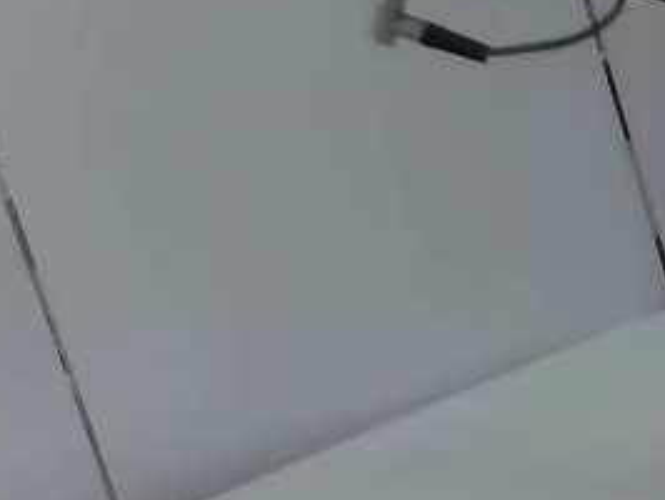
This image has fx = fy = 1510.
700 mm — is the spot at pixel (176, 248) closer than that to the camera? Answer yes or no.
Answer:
No
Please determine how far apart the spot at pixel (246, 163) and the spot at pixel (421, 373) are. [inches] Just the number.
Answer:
7
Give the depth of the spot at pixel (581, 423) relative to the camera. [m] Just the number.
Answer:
0.86
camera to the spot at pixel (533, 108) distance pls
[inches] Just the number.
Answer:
40
